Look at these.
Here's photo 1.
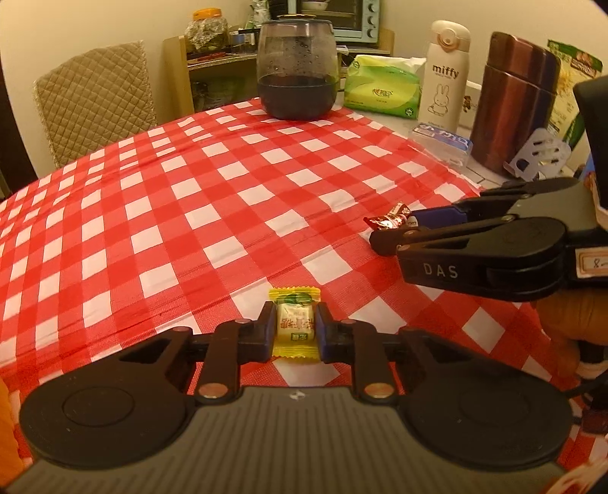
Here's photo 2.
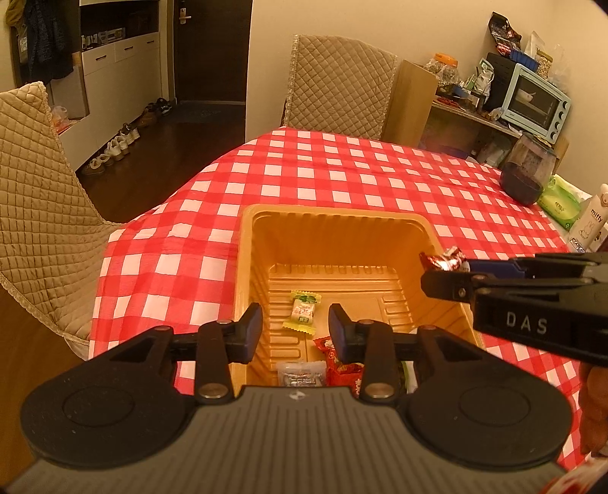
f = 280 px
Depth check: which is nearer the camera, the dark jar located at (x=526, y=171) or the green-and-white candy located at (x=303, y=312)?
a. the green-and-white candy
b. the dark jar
a
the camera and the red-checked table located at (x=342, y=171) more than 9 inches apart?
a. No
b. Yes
b
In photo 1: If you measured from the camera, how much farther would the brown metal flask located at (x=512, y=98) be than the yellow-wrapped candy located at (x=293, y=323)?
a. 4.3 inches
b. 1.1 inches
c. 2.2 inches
a
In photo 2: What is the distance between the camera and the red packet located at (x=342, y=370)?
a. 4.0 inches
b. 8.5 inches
b
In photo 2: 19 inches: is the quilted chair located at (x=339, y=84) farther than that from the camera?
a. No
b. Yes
b
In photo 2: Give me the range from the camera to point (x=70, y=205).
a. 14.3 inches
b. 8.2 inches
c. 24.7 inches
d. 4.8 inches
c
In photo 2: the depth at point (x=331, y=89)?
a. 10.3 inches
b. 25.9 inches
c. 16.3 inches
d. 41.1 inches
d
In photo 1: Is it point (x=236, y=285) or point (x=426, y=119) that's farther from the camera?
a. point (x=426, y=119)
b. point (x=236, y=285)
a
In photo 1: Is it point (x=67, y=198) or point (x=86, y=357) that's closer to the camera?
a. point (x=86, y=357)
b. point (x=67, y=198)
a
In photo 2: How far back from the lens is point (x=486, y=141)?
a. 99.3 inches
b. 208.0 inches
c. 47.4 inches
c
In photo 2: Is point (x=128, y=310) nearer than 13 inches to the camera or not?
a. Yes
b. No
a
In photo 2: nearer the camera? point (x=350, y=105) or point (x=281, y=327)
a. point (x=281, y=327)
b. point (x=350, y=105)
a
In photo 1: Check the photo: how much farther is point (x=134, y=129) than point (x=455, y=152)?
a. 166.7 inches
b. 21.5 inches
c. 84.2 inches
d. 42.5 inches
b
